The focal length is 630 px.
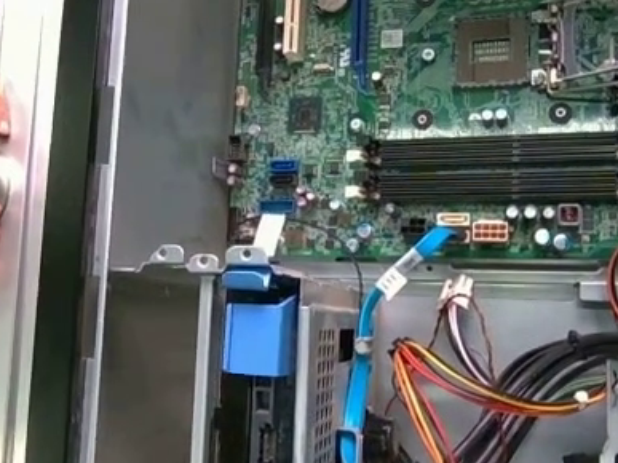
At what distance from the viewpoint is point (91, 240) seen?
246 millimetres

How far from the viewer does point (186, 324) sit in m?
0.351

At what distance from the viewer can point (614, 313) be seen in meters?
0.310

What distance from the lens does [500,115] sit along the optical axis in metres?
0.346

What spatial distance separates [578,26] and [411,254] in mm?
161

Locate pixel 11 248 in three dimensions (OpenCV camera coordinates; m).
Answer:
(-0.221, 0.013, 0.468)

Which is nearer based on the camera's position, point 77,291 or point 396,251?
point 77,291

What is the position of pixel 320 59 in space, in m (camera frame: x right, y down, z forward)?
(0.007, -0.105, 0.391)

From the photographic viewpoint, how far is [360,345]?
0.296 metres

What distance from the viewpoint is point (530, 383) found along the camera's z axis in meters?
0.295

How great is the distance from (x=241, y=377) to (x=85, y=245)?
7.9 centimetres

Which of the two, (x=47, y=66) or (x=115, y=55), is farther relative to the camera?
(x=47, y=66)

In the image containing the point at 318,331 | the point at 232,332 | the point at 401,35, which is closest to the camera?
the point at 232,332

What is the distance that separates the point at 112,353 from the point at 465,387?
15.8 cm

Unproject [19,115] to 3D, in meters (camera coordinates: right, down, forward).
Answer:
(-0.220, -0.088, 0.481)

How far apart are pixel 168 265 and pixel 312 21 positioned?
0.211 metres

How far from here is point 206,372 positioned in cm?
23.8

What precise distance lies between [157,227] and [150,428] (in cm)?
10.1

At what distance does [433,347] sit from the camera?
0.354m

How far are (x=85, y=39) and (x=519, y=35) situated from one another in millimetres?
231

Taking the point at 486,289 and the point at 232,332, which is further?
the point at 486,289

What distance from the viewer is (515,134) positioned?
0.343 metres

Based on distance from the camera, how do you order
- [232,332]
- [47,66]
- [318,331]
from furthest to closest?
[47,66], [318,331], [232,332]
